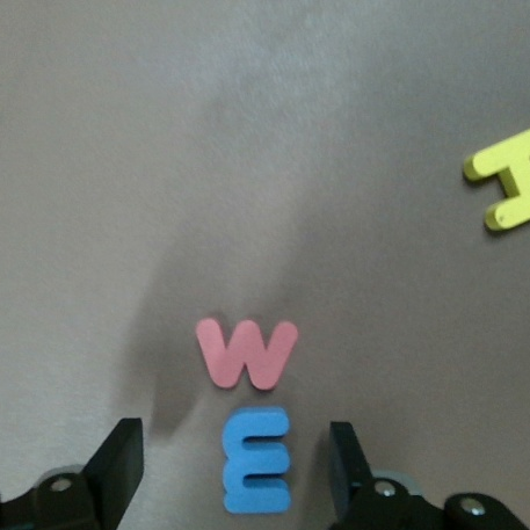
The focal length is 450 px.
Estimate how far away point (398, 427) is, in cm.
16.7
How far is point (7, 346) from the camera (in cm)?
16.6
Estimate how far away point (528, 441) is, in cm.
16.7
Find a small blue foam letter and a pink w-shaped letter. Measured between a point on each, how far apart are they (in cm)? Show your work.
Small blue foam letter: pixel (256, 460), depth: about 16.0 cm
Pink w-shaped letter: pixel (247, 353), depth: about 15.9 cm
Difference in the image plane: about 3.9 cm
Depth difference = 16.0 - 15.9 = 0.1 cm
Total distance = sqrt(difference in the image plane^2 + depth difference^2) = sqrt(3.9^2 + 0.1^2) = 3.9 cm
